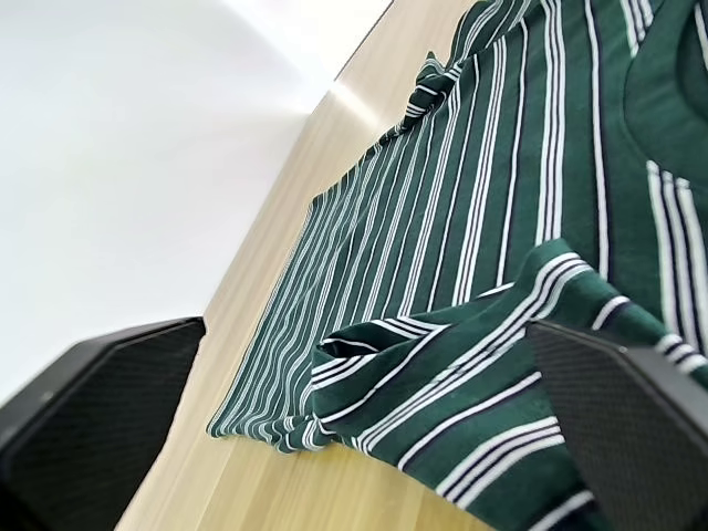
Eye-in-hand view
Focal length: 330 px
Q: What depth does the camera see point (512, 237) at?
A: Around 154 mm
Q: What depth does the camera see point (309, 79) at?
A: Around 807 mm
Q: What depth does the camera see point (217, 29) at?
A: Around 702 mm
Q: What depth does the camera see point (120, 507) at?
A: Around 61 mm
